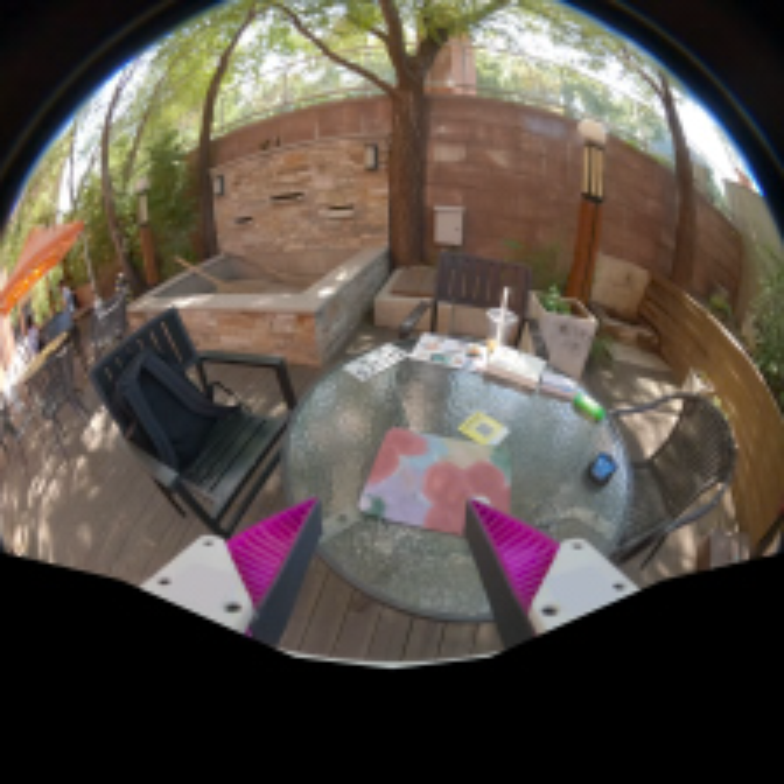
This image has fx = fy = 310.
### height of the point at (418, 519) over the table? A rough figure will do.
It's 0 mm up.

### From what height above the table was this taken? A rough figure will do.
It's 445 mm up.

